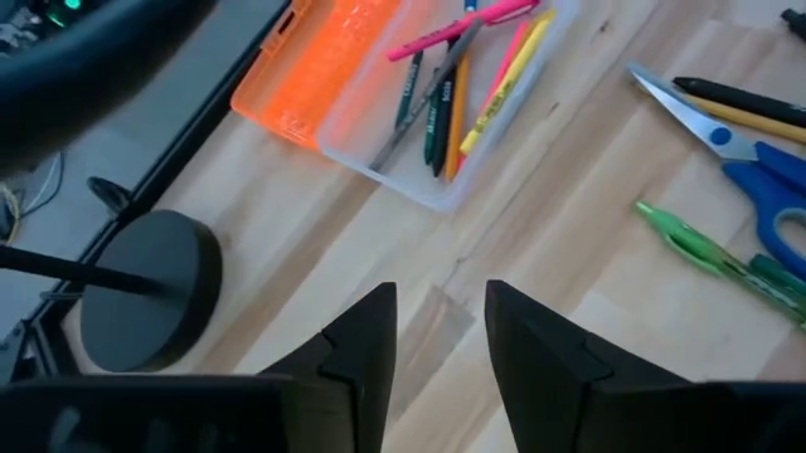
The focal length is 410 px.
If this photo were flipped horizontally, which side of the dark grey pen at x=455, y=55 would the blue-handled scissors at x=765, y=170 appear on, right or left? left
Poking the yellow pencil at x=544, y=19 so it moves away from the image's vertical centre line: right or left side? left
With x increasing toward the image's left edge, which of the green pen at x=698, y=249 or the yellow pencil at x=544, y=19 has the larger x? the yellow pencil
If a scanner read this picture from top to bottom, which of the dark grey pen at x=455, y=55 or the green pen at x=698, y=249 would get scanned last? the green pen
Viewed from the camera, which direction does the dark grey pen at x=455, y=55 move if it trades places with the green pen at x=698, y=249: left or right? right
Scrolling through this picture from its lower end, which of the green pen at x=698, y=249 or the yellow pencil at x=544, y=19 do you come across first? the green pen
